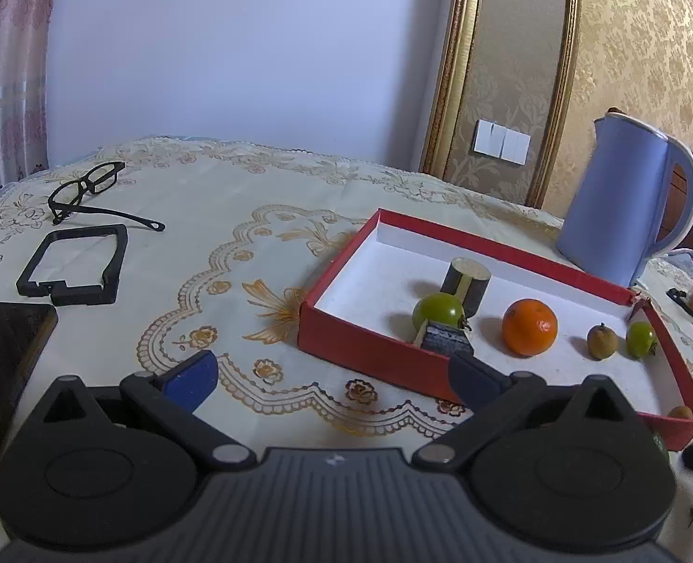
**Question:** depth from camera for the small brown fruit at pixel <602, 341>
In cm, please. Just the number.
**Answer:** 22.8

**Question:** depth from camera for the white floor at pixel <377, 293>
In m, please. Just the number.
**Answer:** 0.271

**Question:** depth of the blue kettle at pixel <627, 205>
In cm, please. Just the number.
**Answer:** 34.4

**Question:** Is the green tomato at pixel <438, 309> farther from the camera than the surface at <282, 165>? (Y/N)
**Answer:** N

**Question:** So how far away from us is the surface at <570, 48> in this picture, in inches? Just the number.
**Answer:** 26.5

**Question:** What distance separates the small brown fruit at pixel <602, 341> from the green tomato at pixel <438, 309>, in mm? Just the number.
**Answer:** 158

